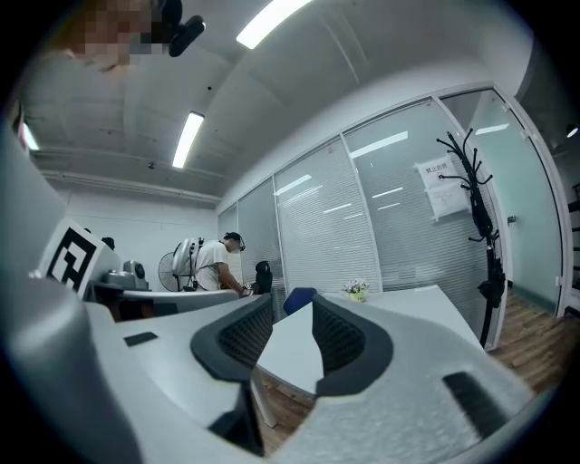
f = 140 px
In this image, the depth of pixel (369, 127) is roughly 1.08 m.
Pixel (338, 134) appears at a camera distance of 1.29 m.
From where the picture was taken, pixel (204, 163) is about 2.98 m away.
